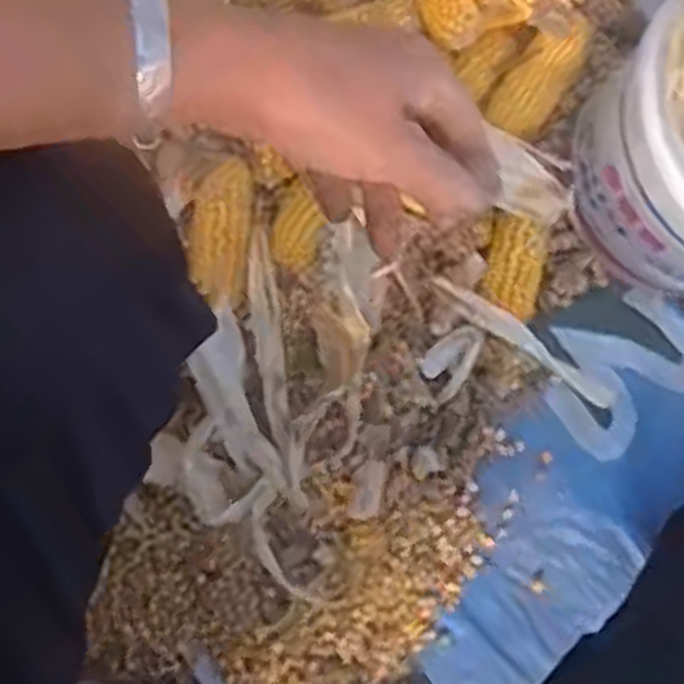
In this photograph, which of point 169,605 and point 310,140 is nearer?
point 310,140

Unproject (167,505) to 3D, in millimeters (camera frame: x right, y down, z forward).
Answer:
(-149, 136, 827)

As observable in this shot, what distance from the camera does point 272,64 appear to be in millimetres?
316

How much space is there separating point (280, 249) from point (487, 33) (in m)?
0.296

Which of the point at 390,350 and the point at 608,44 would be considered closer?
the point at 390,350

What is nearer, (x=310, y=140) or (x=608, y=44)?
(x=310, y=140)

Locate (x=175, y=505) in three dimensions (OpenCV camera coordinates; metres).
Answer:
(-0.143, 0.136, 0.829)

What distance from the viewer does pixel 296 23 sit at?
0.327m

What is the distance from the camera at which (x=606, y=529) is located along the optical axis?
2.930 ft

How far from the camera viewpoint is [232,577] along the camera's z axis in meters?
0.831

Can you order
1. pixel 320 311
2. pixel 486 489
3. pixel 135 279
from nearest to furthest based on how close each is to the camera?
pixel 135 279
pixel 320 311
pixel 486 489

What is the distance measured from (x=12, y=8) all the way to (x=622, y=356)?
719 mm

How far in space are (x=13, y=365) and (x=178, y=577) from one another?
43.7 cm

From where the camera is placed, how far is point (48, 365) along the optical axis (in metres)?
0.444

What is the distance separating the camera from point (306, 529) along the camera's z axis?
823mm

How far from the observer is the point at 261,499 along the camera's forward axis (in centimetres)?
79.2

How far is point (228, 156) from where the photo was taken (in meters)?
0.821

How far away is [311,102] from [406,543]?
23.47 inches

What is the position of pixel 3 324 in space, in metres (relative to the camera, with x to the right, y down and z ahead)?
(-0.155, -0.009, 0.428)

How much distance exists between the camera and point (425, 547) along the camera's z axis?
0.870 m

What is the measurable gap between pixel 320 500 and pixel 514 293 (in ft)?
0.826

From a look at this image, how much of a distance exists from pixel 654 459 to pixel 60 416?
61.7cm

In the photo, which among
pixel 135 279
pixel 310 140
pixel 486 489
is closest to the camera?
pixel 310 140
